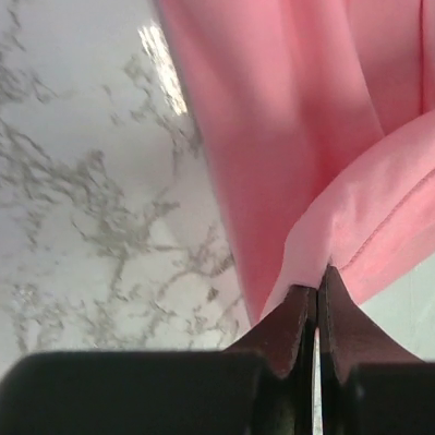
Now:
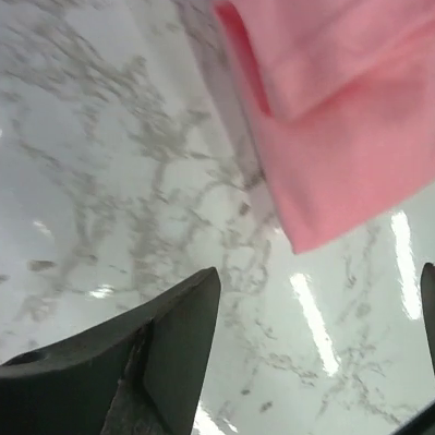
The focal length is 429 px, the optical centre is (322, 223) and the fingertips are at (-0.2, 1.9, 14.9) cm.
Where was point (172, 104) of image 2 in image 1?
[134, 197]
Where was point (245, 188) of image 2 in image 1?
[214, 273]
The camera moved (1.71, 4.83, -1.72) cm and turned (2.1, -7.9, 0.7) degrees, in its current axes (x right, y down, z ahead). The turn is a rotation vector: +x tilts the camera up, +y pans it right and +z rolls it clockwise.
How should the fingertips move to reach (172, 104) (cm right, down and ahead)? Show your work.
In image 1: (134, 197)
Lens distortion: small
With the camera's turn undone = (134, 197) rotated by (-2.1, 7.9, -0.7) degrees = (201, 215)
Disparity in y = 215 − 104 = 111 px
Pixels from centre = 215 − 223 = -8 px
Depth = (focal length × move down − pixels from centre × move ahead) / disparity = (429 × 4.83 − (-8) × (-1.72)) / 111 = (2072.07 − 13.76) / 111 = 2058.31 / 111 = 18.5 cm
Right of the camera = (x − centre x) × depth / focal length = (172 − 322) × 18.5 / 429 = -6.5 cm
Down from the camera = (y − centre y) × depth / focal length = (104 − 223) × 18.5 / 429 = -5.1 cm
From the fingertips = (right, down, depth) − fingertips = (-6.5, -5.1, 18.5) − (-0.2, 1.9, 14.9) = (-6.3, -7.0, 3.6) cm
Would the fingertips close on that exact spot? no
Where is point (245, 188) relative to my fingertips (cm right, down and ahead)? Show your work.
In image 1: (214, 273)
Lens distortion: small
With the camera's turn undone = (214, 273) rotated by (-2.1, 7.9, -0.7) degrees = (275, 289)
Disparity in y = 289 − 188 = 101 px
Pixels from centre = 289 − 223 = 66 px
Depth = (focal length × move down − pixels from centre × move ahead) / disparity = (429 × 4.83 − 66 × (-1.72)) / 101 = (2072.07 − (-113.52)) / 101 = 2185.59 / 101 = 21.6 cm
Right of the camera = (x − centre x) × depth / focal length = (245 − 322) × 21.6 / 429 = -3.9 cm
Down from the camera = (y − centre y) × depth / focal length = (188 − 223) × 21.6 / 429 = -1.8 cm
From the fingertips = (right, down, depth) − fingertips = (-3.9, -1.8, 21.6) − (-0.2, 1.9, 14.9) = (-3.7, -3.7, 6.7) cm
Would the fingertips close on that exact spot? no
